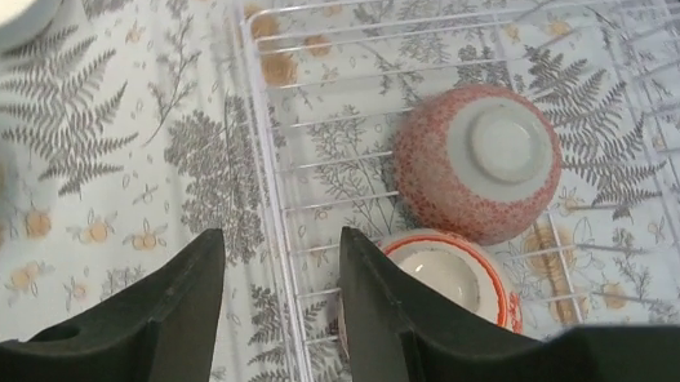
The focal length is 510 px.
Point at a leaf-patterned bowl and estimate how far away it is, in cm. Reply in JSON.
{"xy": [479, 150], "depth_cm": 31.0}
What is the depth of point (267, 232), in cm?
37.0
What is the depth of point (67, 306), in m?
0.35
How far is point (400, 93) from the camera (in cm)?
40.5
